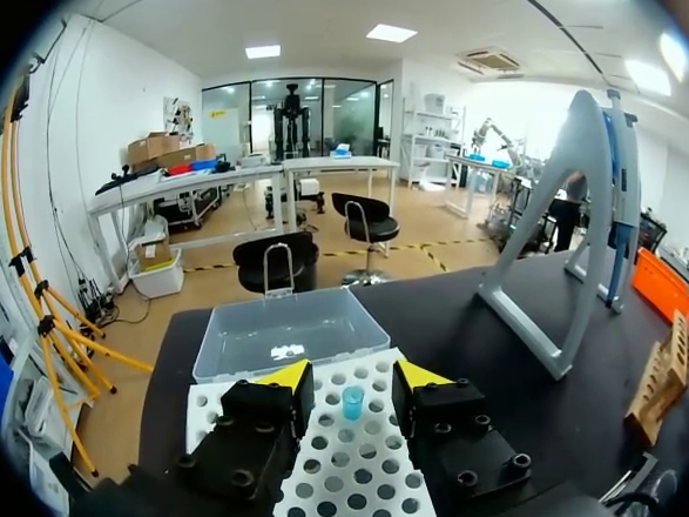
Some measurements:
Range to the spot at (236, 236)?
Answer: 182.9cm.
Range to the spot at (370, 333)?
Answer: 18.6cm.
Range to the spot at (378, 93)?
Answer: 486.9cm.
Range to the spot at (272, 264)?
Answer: 94.6cm.
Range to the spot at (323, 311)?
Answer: 23.9cm.
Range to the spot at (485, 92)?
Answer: 388.0cm.
